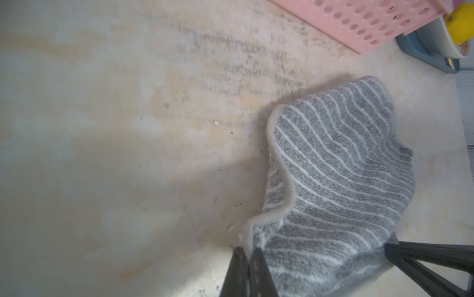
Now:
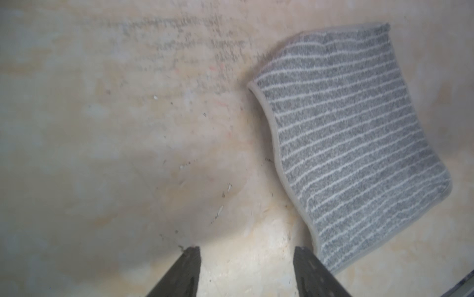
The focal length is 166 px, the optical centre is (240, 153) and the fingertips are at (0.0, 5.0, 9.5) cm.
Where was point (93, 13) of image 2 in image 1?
[164, 10]
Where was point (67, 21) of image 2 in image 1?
[133, 10]
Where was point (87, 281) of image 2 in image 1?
out of view
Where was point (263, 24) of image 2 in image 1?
[319, 72]
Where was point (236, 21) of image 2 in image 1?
[298, 62]
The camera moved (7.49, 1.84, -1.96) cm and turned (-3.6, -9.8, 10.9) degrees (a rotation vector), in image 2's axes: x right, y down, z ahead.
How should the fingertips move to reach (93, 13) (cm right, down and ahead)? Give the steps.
Match in image 1: (164, 10)
Lens distortion: small
With the camera's turn undone = (164, 10) rotated by (3.6, 9.8, -10.9) degrees = (168, 17)
Shift in x = 168 - 93 = 75 px
Pixels from centre = 168 - 240 = -72 px
Depth = (focal length * move right - pixels from centre * move ahead) / shift = (166 * 7.49 - (-72) * (-1.96)) / 75 = (1243.34 - 141.12) / 75 = 1102.22 / 75 = 14.7 cm
Right of the camera: about -13.0 cm
Down from the camera: about -11.6 cm
From the fingertips = (right, down, depth) - fingertips = (-13.0, -11.6, 14.7) - (0.0, 5.0, 9.5) = (-13.0, -16.6, 5.2) cm
If I closed now, would that point be between the fingertips? no
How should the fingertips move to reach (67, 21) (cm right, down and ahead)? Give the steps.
Match in image 1: (133, 10)
Lens distortion: small
With the camera's turn undone = (133, 10) rotated by (3.6, 9.8, -10.9) degrees = (141, 27)
Shift in x = 141 - 67 = 74 px
Pixels from centre = 141 - 240 = -99 px
Depth = (focal length * move right - pixels from centre * move ahead) / shift = (166 * 7.49 - (-99) * (-1.96)) / 74 = (1243.34 - 194.04) / 74 = 1049.3 / 74 = 14.2 cm
Right of the camera: about -14.8 cm
Down from the camera: about -10.6 cm
From the fingertips = (right, down, depth) - fingertips = (-14.8, -10.6, 14.2) - (0.0, 5.0, 9.5) = (-14.8, -15.6, 4.7) cm
If I closed now, would that point be between the fingertips? no
